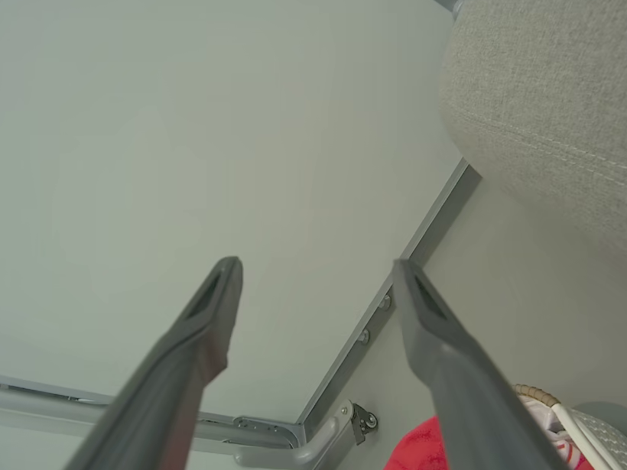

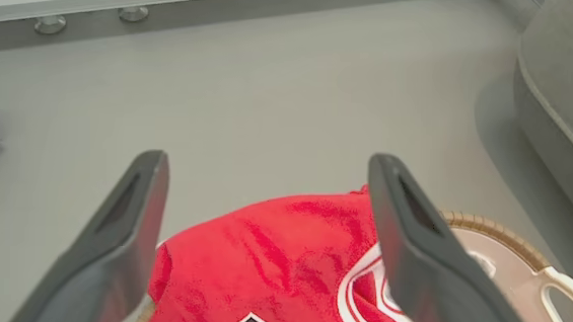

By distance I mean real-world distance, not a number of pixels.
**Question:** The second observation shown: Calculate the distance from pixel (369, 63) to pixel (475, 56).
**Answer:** 158 millimeters

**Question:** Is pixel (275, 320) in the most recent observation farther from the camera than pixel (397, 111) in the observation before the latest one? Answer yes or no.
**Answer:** no

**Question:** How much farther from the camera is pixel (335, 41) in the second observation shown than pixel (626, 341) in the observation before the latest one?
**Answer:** 247 millimeters

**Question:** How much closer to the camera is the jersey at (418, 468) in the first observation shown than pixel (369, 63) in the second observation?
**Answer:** 234 millimeters

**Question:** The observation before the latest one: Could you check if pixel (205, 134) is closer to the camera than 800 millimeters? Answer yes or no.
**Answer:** yes

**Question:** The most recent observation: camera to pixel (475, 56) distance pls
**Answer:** 703 millimeters

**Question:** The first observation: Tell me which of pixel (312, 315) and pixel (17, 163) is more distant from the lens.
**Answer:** pixel (312, 315)

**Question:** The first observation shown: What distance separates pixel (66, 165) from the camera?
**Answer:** 582 millimeters

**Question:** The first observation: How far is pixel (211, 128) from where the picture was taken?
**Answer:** 604 millimeters

